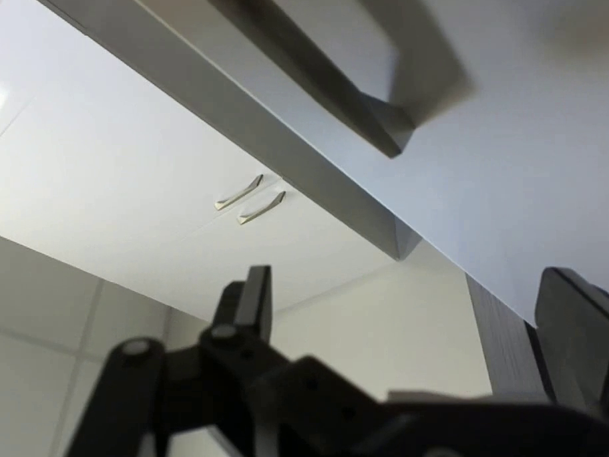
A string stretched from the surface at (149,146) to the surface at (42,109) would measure 22.3 centimeters.
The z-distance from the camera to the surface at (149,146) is 110.3 centimeters.
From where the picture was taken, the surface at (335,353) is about 157.5 centimeters away.
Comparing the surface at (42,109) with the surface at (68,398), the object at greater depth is the surface at (68,398).
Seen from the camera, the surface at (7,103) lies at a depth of 101.5 centimeters.
